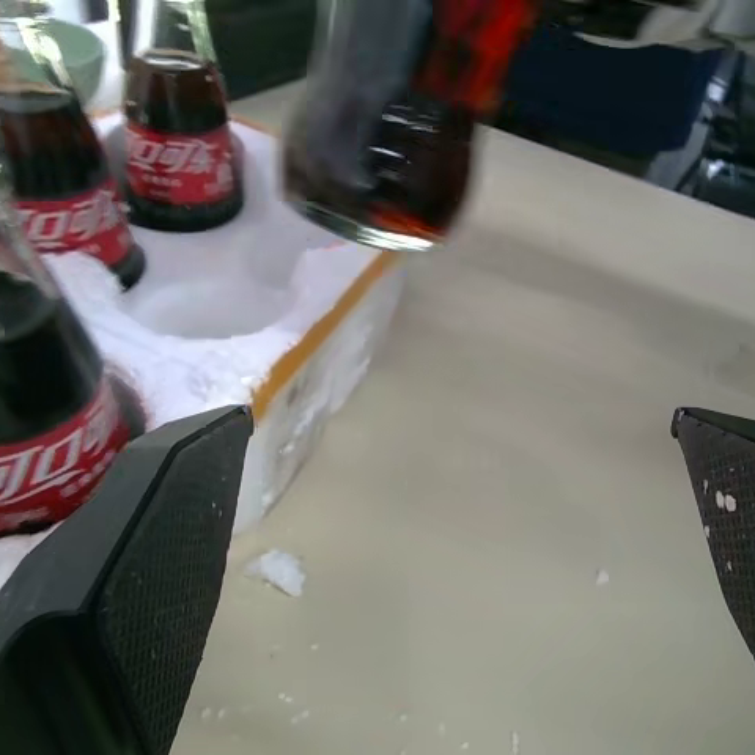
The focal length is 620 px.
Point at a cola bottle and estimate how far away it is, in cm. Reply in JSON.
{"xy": [184, 153], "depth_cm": 28.4}
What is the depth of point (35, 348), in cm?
14.7
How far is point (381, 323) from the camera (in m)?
0.32
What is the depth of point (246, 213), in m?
0.32
